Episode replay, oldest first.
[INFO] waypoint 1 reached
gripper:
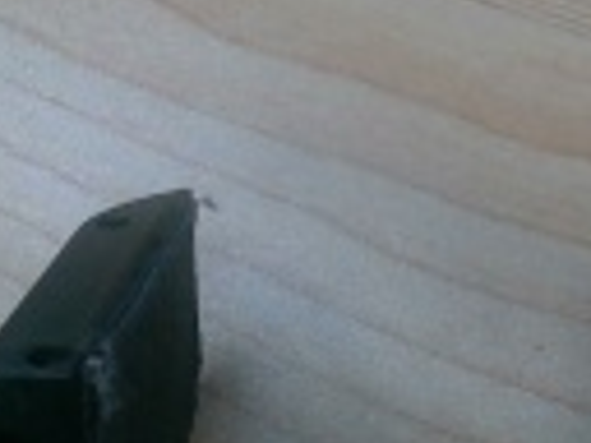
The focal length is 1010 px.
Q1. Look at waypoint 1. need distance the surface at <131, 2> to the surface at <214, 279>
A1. Approx. 4.5 centimeters

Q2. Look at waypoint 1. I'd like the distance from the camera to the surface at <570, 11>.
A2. Approx. 13.5 centimeters

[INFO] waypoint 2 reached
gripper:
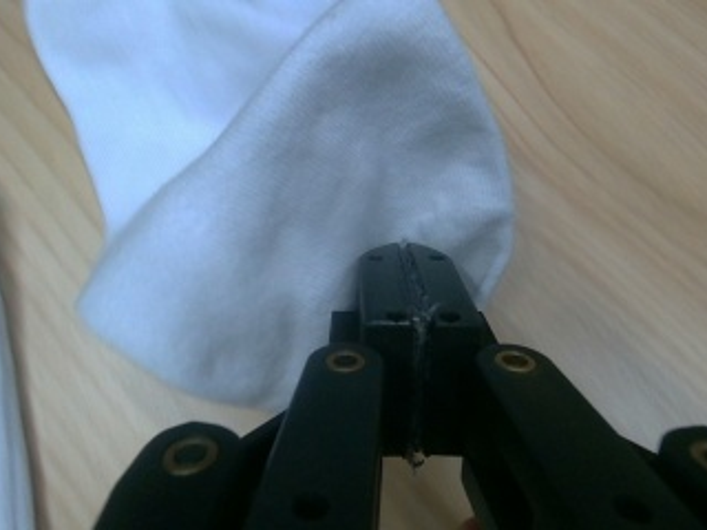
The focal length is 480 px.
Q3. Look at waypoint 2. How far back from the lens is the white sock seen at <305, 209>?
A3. Approx. 9.9 centimeters

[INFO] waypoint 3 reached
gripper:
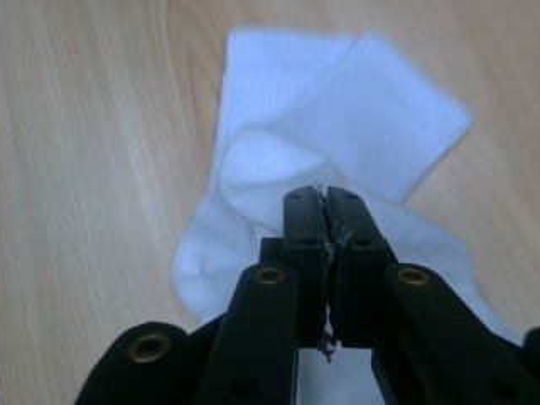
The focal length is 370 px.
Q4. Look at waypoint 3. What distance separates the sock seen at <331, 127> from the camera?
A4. Approx. 18.9 centimeters

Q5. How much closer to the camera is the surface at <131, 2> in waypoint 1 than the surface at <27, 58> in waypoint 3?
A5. 6.5 centimeters

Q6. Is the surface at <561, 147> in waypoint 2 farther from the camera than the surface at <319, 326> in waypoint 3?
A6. Yes

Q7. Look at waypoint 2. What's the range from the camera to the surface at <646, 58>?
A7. Approx. 13.3 centimeters

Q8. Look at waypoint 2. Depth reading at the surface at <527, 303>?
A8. Approx. 11.6 centimeters

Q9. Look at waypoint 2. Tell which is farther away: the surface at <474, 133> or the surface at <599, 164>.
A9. The surface at <599, 164>

